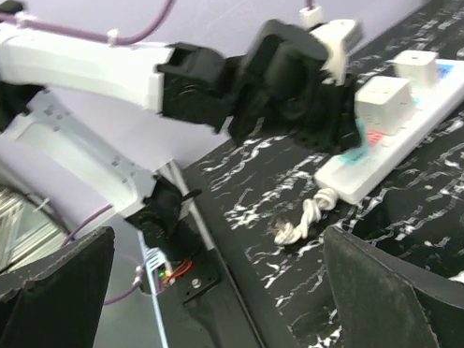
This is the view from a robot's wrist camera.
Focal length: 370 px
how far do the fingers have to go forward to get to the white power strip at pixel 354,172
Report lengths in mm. Measured along the approach axis, the fingertips are short of the white power strip at pixel 354,172 by 275 mm.
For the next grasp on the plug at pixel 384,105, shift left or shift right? Relative to the end effector, the plug at pixel 384,105 falls on the right.
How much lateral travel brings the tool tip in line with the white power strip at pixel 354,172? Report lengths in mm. The left/right gap between the gripper fingers and the white power strip at pixel 354,172 measures 194 mm right.
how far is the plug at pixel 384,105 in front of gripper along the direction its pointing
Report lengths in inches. The plug at pixel 384,105 lies ahead of the gripper tips, along the gripper axis, by 13.2 in.
